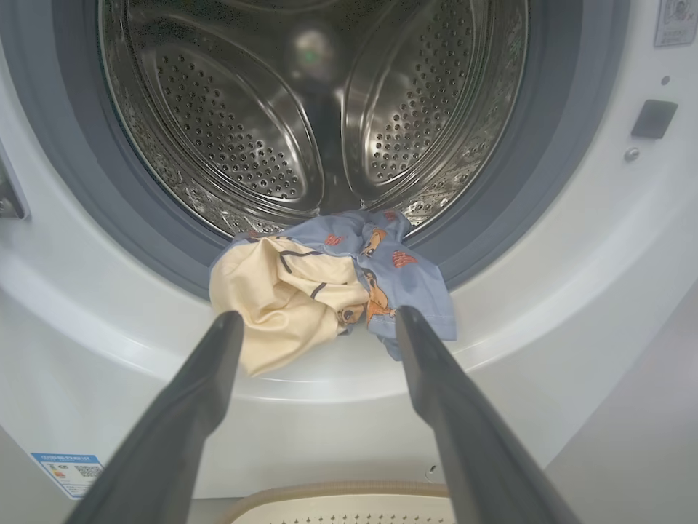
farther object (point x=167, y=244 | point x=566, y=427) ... point x=566, y=427
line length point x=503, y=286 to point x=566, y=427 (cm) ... 22.0
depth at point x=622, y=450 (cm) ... 55.2
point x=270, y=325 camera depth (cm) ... 23.5
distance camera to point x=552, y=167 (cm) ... 23.6
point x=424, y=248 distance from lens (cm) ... 30.3
